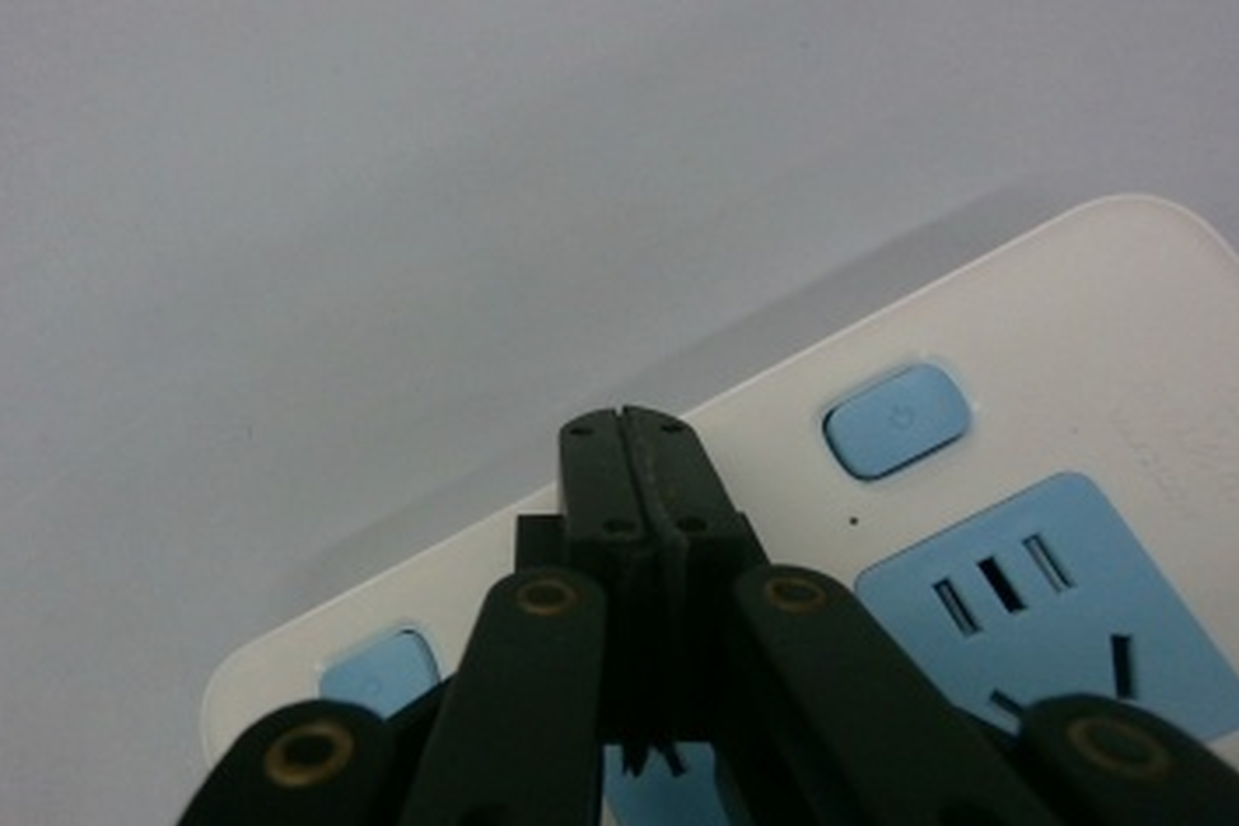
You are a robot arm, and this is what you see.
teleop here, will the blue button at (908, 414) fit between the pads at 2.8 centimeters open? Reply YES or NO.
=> YES
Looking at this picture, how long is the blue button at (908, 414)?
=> Estimated 1.8 centimeters.
